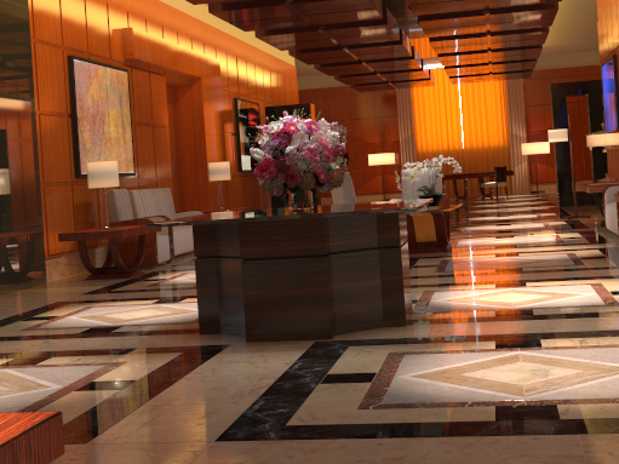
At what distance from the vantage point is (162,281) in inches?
427

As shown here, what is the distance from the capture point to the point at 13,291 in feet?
35.4

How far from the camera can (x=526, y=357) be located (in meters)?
5.33

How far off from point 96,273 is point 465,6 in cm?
710

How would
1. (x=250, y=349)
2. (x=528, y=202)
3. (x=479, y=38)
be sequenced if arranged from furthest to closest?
(x=528, y=202), (x=479, y=38), (x=250, y=349)

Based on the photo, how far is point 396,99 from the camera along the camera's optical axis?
33.7 metres

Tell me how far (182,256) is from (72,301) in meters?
5.01

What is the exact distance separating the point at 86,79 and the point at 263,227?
7317mm

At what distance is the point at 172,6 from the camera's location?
17.1 metres

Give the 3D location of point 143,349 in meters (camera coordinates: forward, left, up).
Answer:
(6.41, 0.99, -0.70)

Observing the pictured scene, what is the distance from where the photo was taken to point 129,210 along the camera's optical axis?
42.7ft

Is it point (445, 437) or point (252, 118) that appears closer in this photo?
point (445, 437)

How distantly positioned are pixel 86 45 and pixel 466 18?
6524 mm

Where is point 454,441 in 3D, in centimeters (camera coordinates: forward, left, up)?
(382, -51, -73)

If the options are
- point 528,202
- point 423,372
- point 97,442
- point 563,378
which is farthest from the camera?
point 528,202

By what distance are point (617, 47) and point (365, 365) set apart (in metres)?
13.2

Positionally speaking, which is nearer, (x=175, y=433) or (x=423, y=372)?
(x=175, y=433)

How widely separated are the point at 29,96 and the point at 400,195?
23320 millimetres

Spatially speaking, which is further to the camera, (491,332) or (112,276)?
(112,276)

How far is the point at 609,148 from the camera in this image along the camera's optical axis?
19303 millimetres

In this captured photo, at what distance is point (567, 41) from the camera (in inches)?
1162

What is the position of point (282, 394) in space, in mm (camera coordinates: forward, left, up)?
(4824, 120, -719)

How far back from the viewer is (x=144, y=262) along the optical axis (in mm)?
12590
